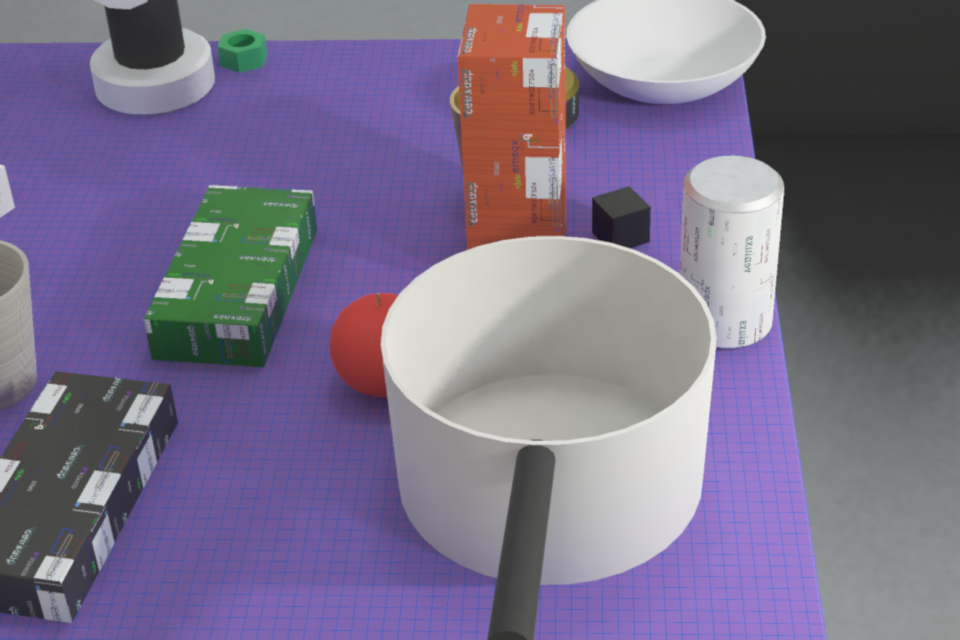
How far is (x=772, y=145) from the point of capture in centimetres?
294.7

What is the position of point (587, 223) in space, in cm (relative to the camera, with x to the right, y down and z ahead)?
(8.3, -7.4, 130.3)

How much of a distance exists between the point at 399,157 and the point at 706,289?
1.133ft

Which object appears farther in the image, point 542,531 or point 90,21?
point 90,21

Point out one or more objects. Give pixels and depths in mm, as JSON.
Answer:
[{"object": "box", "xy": [74, 486], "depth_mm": 1038}, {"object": "bowl", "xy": [665, 46], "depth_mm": 1503}]

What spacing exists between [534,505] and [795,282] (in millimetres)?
1817

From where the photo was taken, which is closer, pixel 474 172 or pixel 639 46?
pixel 474 172

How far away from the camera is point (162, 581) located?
3.350 ft

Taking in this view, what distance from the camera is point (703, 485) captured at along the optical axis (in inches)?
42.10

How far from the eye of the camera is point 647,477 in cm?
97.3

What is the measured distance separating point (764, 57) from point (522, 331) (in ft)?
6.098

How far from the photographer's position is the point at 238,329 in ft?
3.803

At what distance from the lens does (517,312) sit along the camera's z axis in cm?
112.2

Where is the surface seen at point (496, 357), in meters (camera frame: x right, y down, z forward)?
(0.011, 0.025, 1.139)

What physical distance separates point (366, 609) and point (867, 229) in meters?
1.901

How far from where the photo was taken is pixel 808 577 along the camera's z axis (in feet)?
3.295

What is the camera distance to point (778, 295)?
2608mm

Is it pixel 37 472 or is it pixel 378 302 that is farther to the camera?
pixel 378 302
